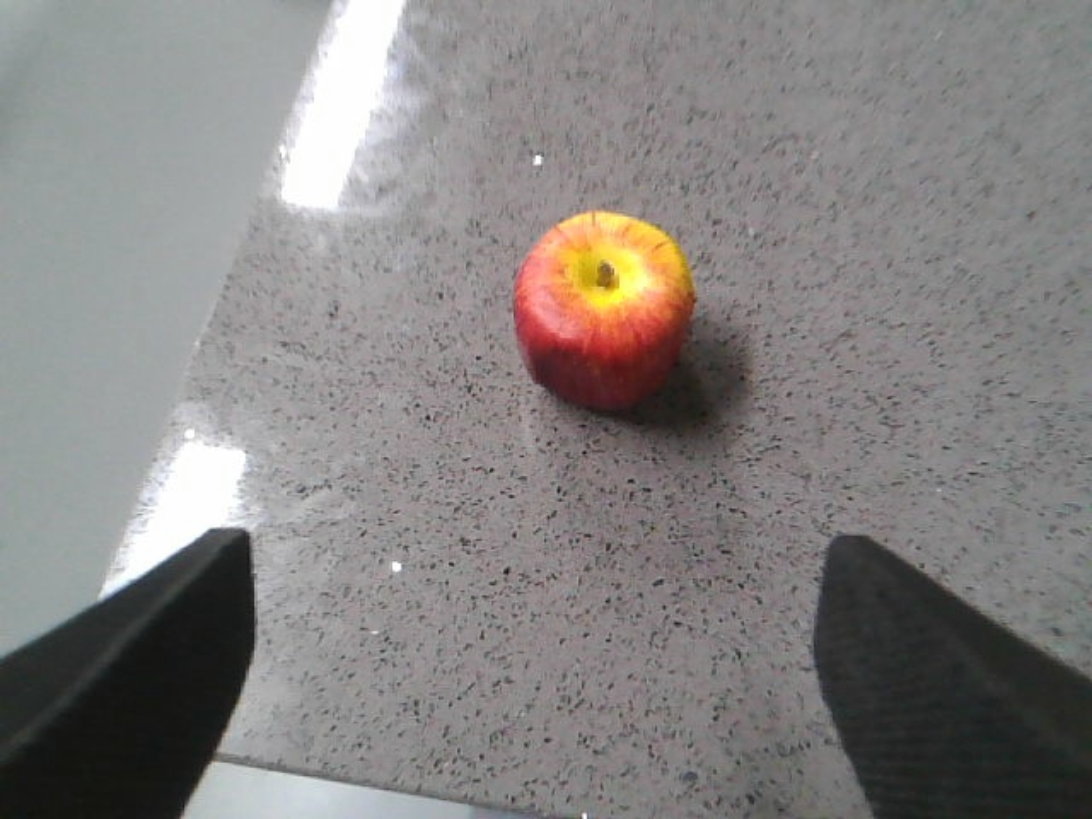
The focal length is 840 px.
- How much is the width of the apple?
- 6.5cm.
